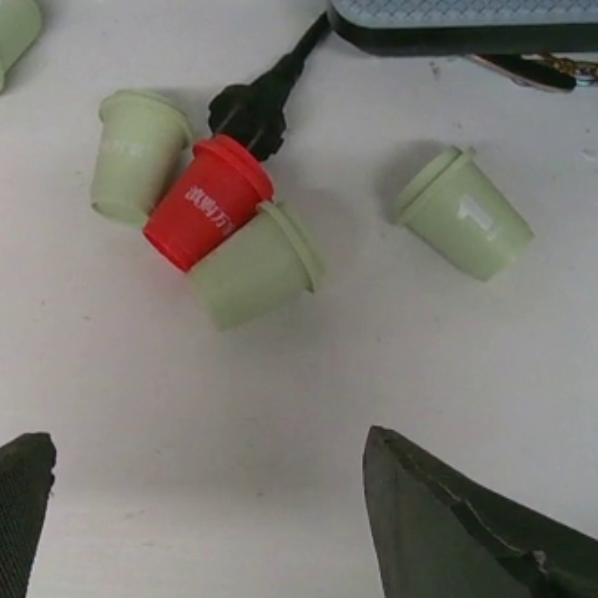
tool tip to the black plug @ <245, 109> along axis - 16.0 cm
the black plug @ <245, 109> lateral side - right
